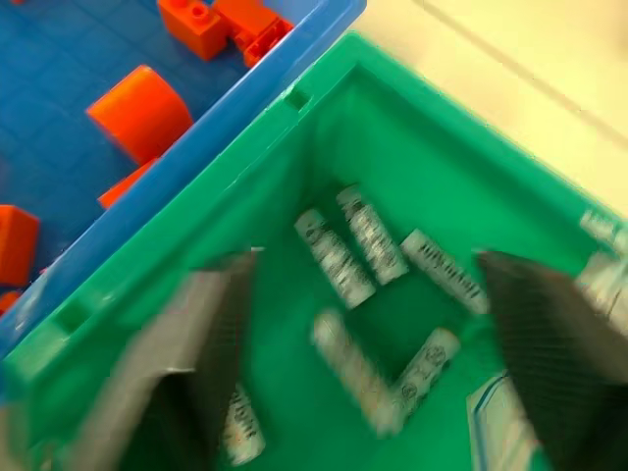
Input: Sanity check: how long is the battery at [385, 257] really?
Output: 0.051 m
